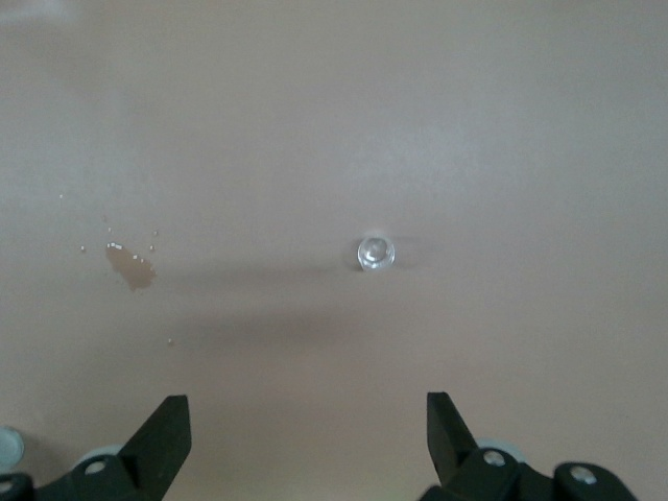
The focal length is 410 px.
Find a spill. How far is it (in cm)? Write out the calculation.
Location: (136, 268)
Opposite edges: (111, 242), (149, 286)
Apparent size = sqrt((149 - 111)^2 + (286 - 242)^2) = 58 px
Actual size: about 9.0 cm
Distance = focal length * actual size / apparent size = 410 * 9.0 / 58 = 63.6 cm
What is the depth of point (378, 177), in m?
0.602
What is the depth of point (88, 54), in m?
0.599
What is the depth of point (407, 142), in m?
0.594
